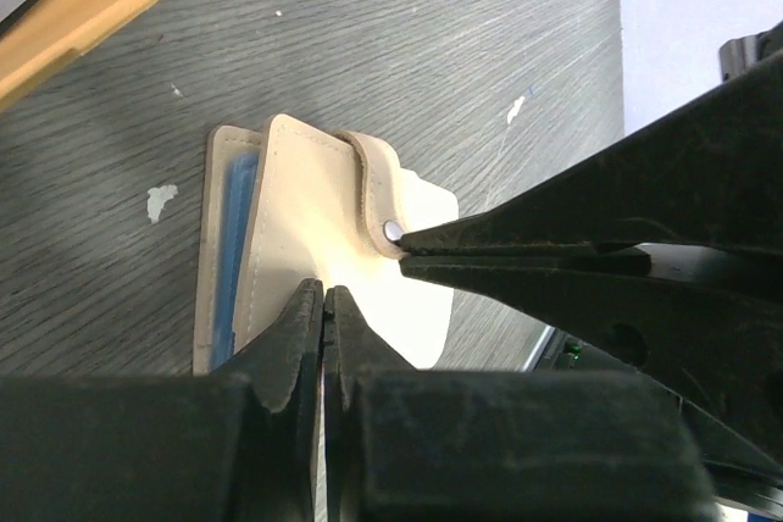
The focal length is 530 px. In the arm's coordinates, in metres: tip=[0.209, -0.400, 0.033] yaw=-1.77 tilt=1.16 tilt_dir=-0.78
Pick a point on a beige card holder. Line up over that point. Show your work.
Beige card holder: pixel (337, 192)
Where the gripper would land: (319, 295)
Offset right in the image ≈ 0.007 m
Offset up in the image ≈ 0.029 m
Image right, in the arm's axes = (cos(yaw), sin(yaw)) = (cos(-1.77), sin(-1.77)) = (-0.198, -0.980)
Image up, in the arm's axes = (-sin(yaw), cos(yaw)) = (0.980, -0.198)
Move = offset right · image right + offset up · image up = 0.007 · (-0.198, -0.980) + 0.029 · (0.980, -0.198) = (0.027, -0.013) m
Goal = tip + move = (0.209, -0.400) + (0.027, -0.013) = (0.236, -0.413) m
Length of the move = √(0.027² + (-0.013)²) = 0.030 m
Lined up to begin with (within 0.02 m)? 0.030 ≥ 0.02, so no
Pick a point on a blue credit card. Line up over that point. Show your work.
Blue credit card: pixel (239, 179)
Where the gripper would land: (319, 295)
Offset right in the image ≈ -0.023 m
Offset up in the image ≈ 0.031 m
Image right, in the arm's axes = (cos(yaw), sin(yaw)) = (cos(-1.77), sin(-1.77)) = (-0.198, -0.980)
Image up, in the arm's axes = (-sin(yaw), cos(yaw)) = (0.980, -0.198)
Move = offset right · image right + offset up · image up = -0.023 · (-0.198, -0.980) + 0.031 · (0.980, -0.198) = (0.035, 0.016) m
Goal = tip + move = (0.209, -0.400) + (0.035, 0.016) = (0.244, -0.384) m
Length of the move = √(0.035² + 0.016²) = 0.038 m
Lined up to begin with (within 0.02 m)? 0.038 ≥ 0.02, so no
